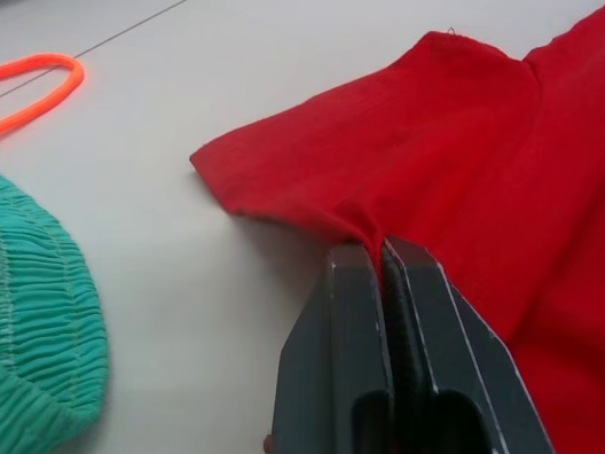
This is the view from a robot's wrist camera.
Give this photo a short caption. Gripper pinching red fabric
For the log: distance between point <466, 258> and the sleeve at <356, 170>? 0.042 meters
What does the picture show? A dark gripper is pinching a piece of red cloth over a white surface, with a gathered teal fabric item and a bright orange loop at the left edge.
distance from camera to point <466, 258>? 0.105 meters
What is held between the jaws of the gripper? A fold of the red cloth is between the gripper's jaws.
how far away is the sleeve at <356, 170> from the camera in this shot 0.131 meters
